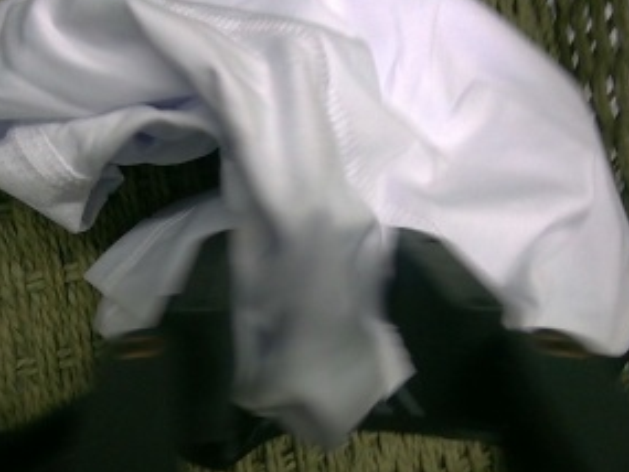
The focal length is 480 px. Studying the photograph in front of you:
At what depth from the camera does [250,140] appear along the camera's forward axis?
0.297 feet

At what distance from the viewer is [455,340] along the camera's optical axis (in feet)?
0.250

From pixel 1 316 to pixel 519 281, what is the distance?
148 mm

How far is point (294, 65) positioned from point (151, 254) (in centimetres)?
6.6

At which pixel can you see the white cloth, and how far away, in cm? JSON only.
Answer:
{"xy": [329, 168], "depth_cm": 9.6}

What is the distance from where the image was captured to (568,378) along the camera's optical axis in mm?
63

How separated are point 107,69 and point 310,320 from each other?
0.064 m

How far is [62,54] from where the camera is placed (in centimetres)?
8.9

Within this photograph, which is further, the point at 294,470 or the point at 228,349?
the point at 294,470

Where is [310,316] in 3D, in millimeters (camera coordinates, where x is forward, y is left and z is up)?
(96, 1, -16)

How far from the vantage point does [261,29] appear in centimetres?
9.6

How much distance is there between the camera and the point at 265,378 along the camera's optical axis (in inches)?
3.82

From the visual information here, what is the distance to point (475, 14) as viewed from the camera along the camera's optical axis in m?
0.139

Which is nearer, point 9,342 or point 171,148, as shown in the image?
point 171,148

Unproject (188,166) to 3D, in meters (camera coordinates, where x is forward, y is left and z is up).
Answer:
(0.160, 0.043, 0.024)

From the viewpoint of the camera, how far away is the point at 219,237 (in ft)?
0.318

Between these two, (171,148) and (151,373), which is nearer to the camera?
(151,373)
